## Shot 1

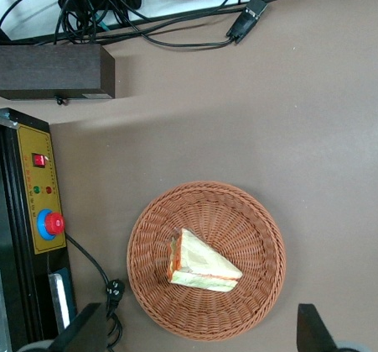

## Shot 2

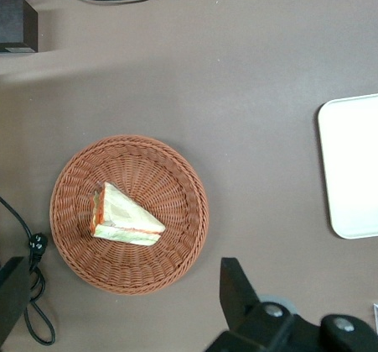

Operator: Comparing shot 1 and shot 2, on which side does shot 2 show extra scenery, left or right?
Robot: Right.
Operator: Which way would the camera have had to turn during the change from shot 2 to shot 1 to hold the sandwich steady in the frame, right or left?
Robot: Right.
